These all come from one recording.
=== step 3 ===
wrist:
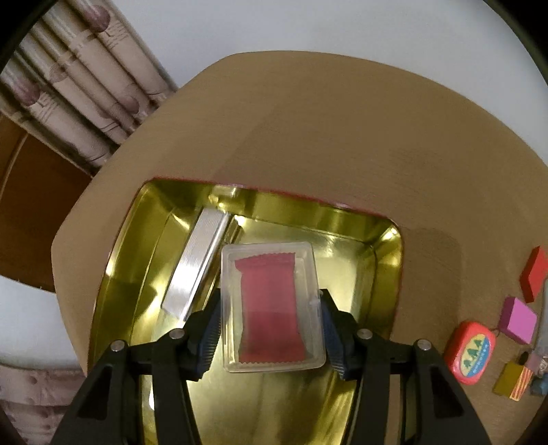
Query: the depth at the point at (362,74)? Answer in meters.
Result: approximately 0.192 m
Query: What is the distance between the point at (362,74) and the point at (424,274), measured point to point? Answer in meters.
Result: approximately 0.239 m
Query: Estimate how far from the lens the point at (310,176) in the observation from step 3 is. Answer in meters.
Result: approximately 0.150 m
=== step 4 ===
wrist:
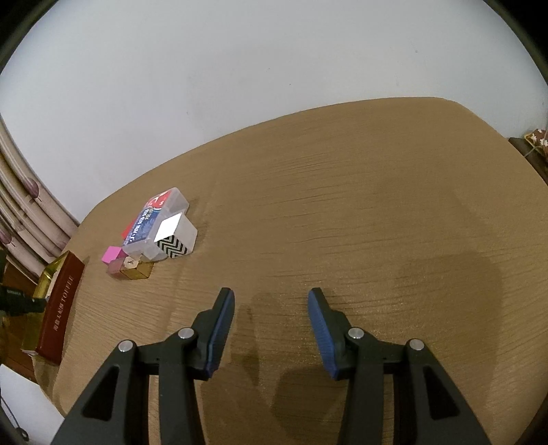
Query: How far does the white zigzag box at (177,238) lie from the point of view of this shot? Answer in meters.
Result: approximately 0.198 m
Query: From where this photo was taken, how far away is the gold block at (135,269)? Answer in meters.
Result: approximately 0.206 m
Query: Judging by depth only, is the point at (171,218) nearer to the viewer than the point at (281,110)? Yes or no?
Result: yes
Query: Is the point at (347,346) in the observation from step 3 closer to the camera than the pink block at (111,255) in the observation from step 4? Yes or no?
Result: yes
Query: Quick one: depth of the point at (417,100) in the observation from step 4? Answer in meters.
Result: approximately 0.295 m
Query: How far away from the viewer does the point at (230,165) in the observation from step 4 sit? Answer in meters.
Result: approximately 0.317 m
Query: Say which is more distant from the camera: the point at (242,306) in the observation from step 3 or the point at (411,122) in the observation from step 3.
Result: the point at (411,122) in the observation from step 3
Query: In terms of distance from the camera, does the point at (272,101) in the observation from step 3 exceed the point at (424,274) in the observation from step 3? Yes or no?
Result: yes
